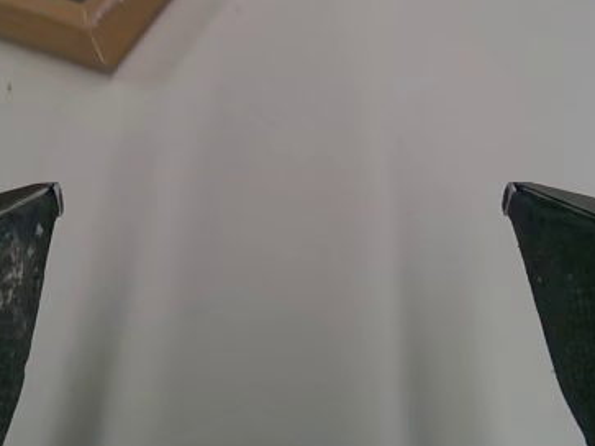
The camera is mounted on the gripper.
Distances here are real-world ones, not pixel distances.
Point (74, 95) and point (567, 304) sit about 167 mm from each other.
Comparing point (535, 240) with point (49, 51), the nearer to the camera is point (535, 240).
From the look of it, point (87, 432) is 153 mm from the camera.
Comparing point (181, 71) with point (567, 304), the nearer to the camera is point (567, 304).
Point (74, 95) is at a depth of 205 mm.
The distance between the camera and point (338, 120) comes out to 190 mm.
